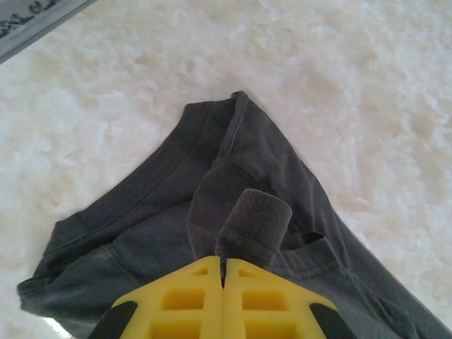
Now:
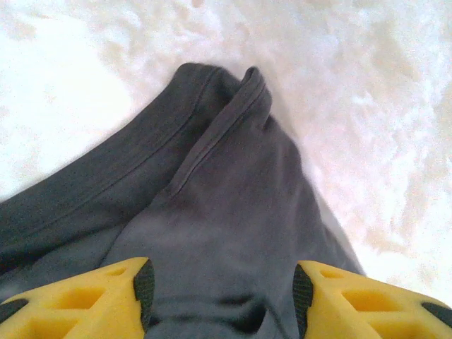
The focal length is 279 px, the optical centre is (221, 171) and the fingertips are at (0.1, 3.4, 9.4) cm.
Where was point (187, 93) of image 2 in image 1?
[193, 121]
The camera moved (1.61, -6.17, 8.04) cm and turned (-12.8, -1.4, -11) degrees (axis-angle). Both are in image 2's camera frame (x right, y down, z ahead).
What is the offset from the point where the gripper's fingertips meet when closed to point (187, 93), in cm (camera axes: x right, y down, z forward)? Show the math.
Match in image 1: (193, 121)
Lens distortion: small
With the camera's turn undone = (193, 121) rotated by (12.8, 1.4, 11) degrees = (215, 49)
Parallax in y = 49 - 93 = -44 px
Pixels from centre = 49 - 171 = -122 px
Depth = (focal length * move down - pixels from centre * move ahead) / parallax = (279 * (-6.17) - (-122) * 8.04) / (-44) = (-1721.43 - (-980.88)) / (-44) = -740.55 / (-44) = 16.8 cm
Right of the camera = (x - centre x) * depth / focal length = (187 - 221) * 16.8 / 279 = -2.0 cm
Down from the camera = (y - centre y) * depth / focal length = (93 - 171) * 16.8 / 279 = -4.7 cm
From the fingertips = (right, down, depth) - fingertips = (-2.0, -4.7, 16.8) - (0.1, 3.4, 9.4) = (-2.1, -8.1, 7.4) cm
Is that point where the fingertips would close? no
